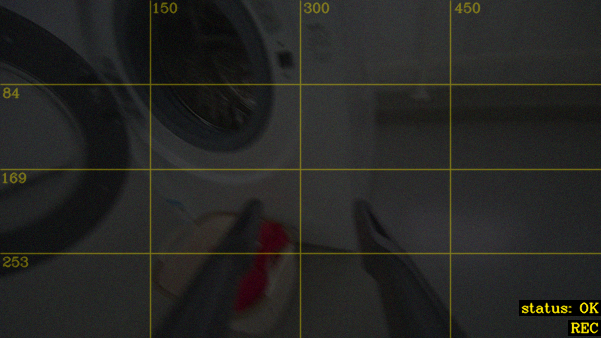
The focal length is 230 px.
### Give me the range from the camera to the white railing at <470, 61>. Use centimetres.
Approximately 91.6 centimeters.

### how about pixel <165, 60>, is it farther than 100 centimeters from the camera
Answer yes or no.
no

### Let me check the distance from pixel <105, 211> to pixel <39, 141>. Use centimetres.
They're about 18.0 centimeters apart.

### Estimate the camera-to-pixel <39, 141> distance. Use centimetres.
The camera is 39.6 centimeters from pixel <39, 141>.

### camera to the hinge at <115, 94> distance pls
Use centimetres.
Close to 48.3 centimeters.

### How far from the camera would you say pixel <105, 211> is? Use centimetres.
It's about 49.6 centimeters away.

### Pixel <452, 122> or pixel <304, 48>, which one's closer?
Closer: pixel <304, 48>

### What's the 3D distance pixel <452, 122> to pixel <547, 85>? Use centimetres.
~43.4 centimeters

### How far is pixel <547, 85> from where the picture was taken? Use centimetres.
I'd say 91.0 centimeters.

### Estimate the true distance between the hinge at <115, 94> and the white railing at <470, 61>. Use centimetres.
roughly 121.6 centimeters

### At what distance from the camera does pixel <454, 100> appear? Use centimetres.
Somewhere near 97.6 centimeters.

